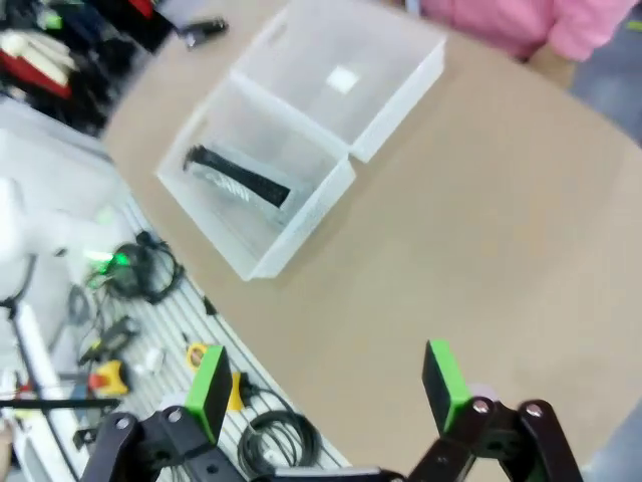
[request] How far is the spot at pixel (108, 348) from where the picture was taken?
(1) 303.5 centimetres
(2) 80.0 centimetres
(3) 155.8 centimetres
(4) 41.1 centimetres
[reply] (2) 80.0 centimetres
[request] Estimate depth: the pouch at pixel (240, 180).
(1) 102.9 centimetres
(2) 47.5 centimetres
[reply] (2) 47.5 centimetres
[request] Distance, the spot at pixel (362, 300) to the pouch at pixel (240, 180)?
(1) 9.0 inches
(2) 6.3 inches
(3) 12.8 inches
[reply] (1) 9.0 inches
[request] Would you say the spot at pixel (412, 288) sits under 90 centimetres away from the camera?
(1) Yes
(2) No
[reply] (1) Yes
